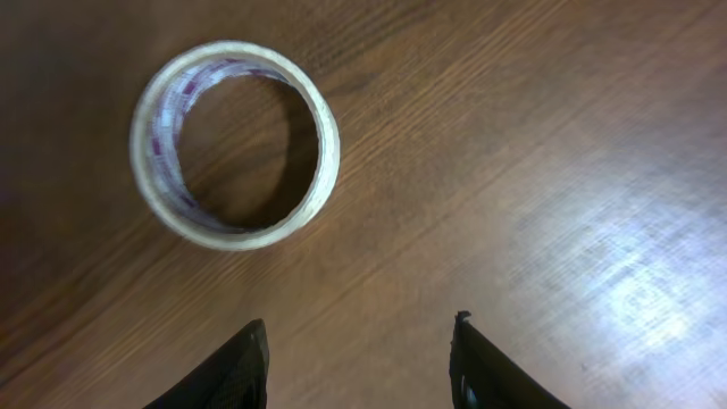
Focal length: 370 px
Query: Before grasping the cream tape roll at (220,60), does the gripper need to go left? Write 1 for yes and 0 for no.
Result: 1
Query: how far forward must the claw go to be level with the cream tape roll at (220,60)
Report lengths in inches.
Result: 4.0 in.
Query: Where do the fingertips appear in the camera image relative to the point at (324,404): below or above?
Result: Above.
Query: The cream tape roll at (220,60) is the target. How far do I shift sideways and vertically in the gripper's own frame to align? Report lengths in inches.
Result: Left 2.4 in; up 2.4 in.
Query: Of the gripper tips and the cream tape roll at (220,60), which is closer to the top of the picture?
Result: The cream tape roll at (220,60).
